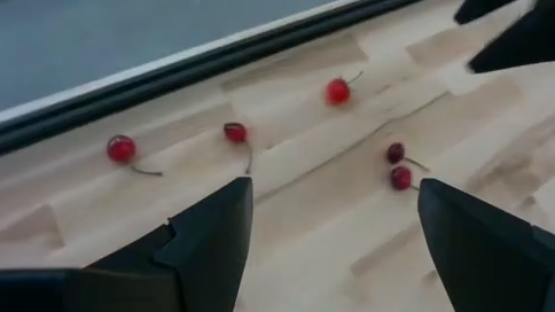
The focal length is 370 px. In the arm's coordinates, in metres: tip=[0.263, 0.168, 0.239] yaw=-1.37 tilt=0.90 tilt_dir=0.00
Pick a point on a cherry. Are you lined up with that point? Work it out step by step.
Cherry: pixel (120, 146)
Where the gripper would land if it went straight down: (250, 290)
Offset right in the picture ≈ -0.122 m
Offset up in the picture ≈ 0.111 m
Picture right, in the arm's axes = (cos(yaw), sin(yaw)) = (cos(-1.37), sin(-1.37)) = (0.199, -0.980)
Picture up, in the arm's axes = (-sin(yaw), cos(yaw)) = (0.980, 0.199)
Move = offset right · picture right + offset up · picture up = -0.122 · (0.199, -0.980) + 0.111 · (0.980, 0.199) = (0.085, 0.142) m
New position = tip + move = (0.263, 0.168) + (0.085, 0.142) = (0.348, 0.310) m
Length of the move = √(0.085² + 0.142²) = 0.165 m
Lined up (within 0.02 m)? 0.165 ≥ 0.02, so no
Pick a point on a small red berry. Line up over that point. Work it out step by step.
Small red berry: pixel (400, 174)
Where the gripper would land if it went straight down: (250, 290)
Offset right in the picture ≈ 0.137 m
Offset up in the picture ≈ 0.105 m
Picture right, in the arm's axes = (cos(yaw), sin(yaw)) = (cos(-1.37), sin(-1.37)) = (0.199, -0.980)
Picture up, in the arm's axes = (-sin(yaw), cos(yaw)) = (0.980, 0.199)
Move = offset right · picture right + offset up · picture up = 0.137 · (0.199, -0.980) + 0.105 · (0.980, 0.199) = (0.130, -0.113) m
New position = tip + move = (0.263, 0.168) + (0.130, -0.113) = (0.393, 0.055) m
Length of the move = √(0.130² + (-0.113)²) = 0.172 m
Lined up before the move (within 0.02 m)? 0.172 ≥ 0.02, so no
